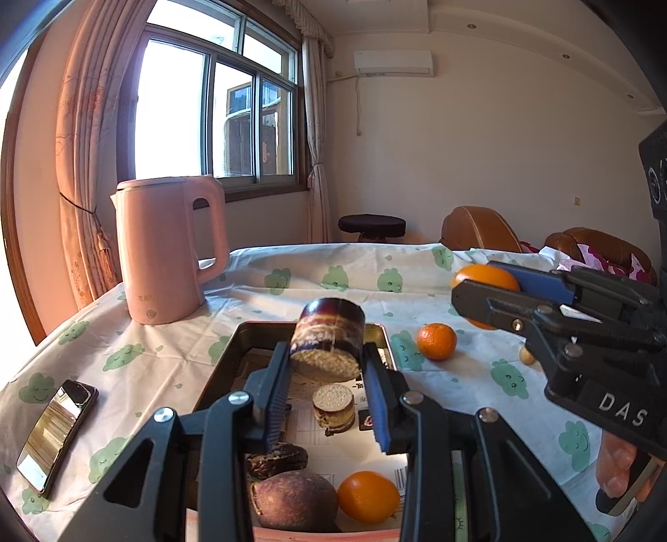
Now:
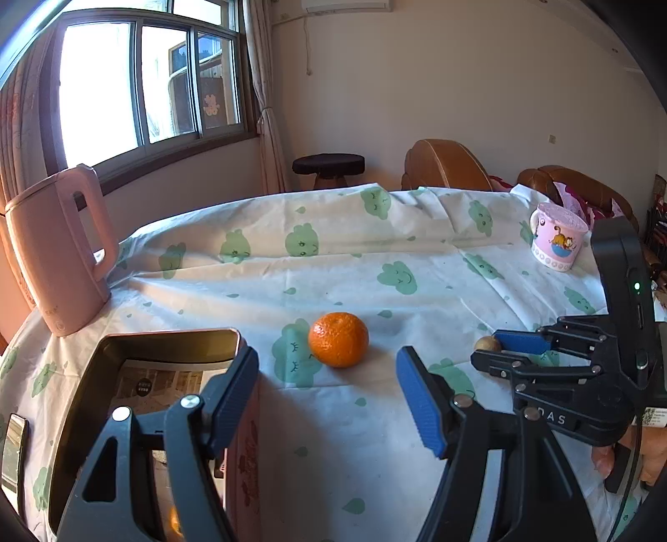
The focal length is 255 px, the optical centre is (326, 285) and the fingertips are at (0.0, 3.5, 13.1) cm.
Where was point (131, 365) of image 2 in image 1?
[258, 352]
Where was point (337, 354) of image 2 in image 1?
[440, 346]
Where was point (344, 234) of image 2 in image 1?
[421, 279]
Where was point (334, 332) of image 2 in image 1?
[438, 333]
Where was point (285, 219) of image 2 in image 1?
[377, 263]
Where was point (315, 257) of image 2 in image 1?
[401, 294]
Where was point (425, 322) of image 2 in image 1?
[486, 338]
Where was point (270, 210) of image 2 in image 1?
[364, 255]
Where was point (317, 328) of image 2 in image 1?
[423, 332]
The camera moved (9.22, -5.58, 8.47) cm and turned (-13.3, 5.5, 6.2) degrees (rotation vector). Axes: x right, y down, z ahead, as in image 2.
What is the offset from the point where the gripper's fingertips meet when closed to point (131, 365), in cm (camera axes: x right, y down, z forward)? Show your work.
In image 1: (258, 352)
Lens distortion: too large to triangulate
Depth by eye ≈ 18.3 cm
Right of the camera ≈ -18.7 cm
Down from the camera ≈ 7.7 cm
Offset = (right, down, depth) - fingertips = (-18.7, 7.7, 18.3) - (0.0, 3.5, 13.1) = (-18.7, 4.2, 5.2) cm
If I closed now, would that point be between the fingertips? no
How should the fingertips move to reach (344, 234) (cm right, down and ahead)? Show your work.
In image 1: (421, 279)
Lens distortion: too large to triangulate
Depth by eye ≈ 33.3 cm
Right of the camera = (x - centre x) * depth / focal length = (344 - 326) * 33.3 / 255 = 2.4 cm
Down from the camera = (y - centre y) * depth / focal length = (234 - 285) * 33.3 / 255 = -6.7 cm
Offset = (right, down, depth) - fingertips = (2.4, -6.7, 33.3) - (0.0, 3.5, 13.1) = (2.4, -10.2, 20.2) cm
If I closed now, would that point be between the fingertips? no
